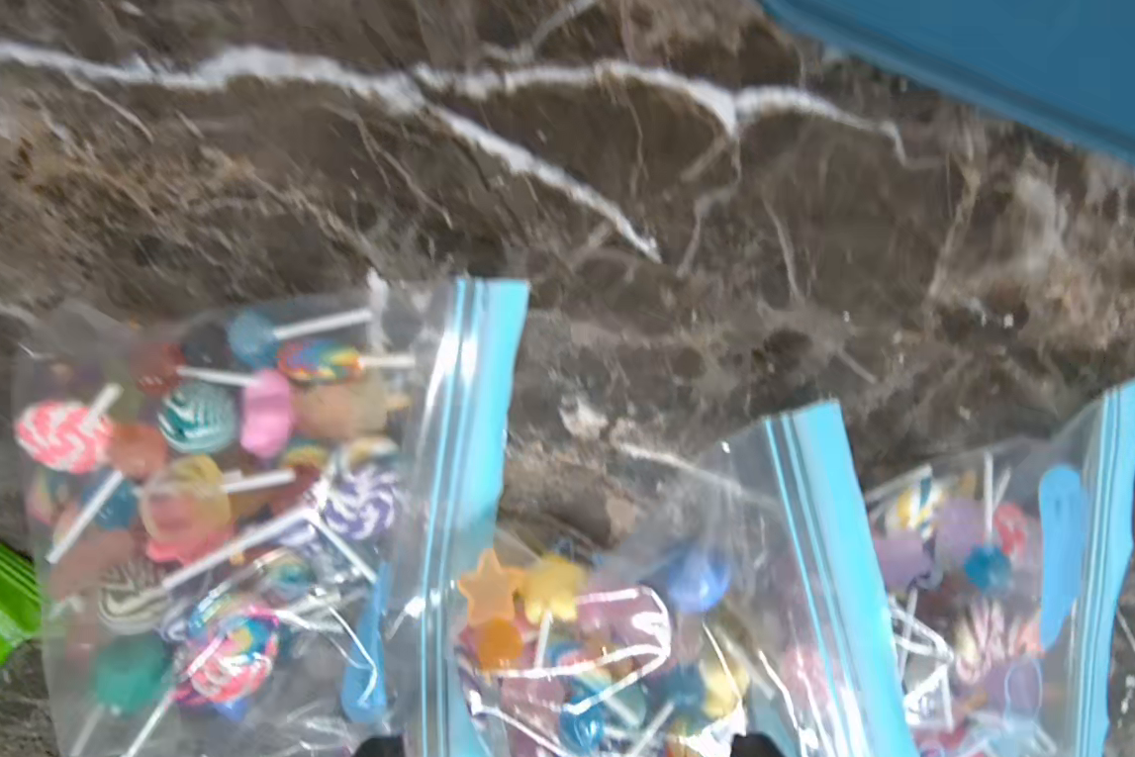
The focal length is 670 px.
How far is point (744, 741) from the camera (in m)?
0.093
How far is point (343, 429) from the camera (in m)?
0.193
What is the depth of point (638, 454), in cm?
22.8
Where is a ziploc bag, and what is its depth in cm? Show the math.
Position in the image: (251, 449)
Opposite edges: (266, 304), (300, 755)
Span in pixels = sqrt((300 - 266)^2 + (755 - 304)^2) = 452 px
Actual span: about 13.1 cm
Distance from the camera = focal length * actual span / span in pixels = 670 * 13.1 / 452 = 19.4 cm
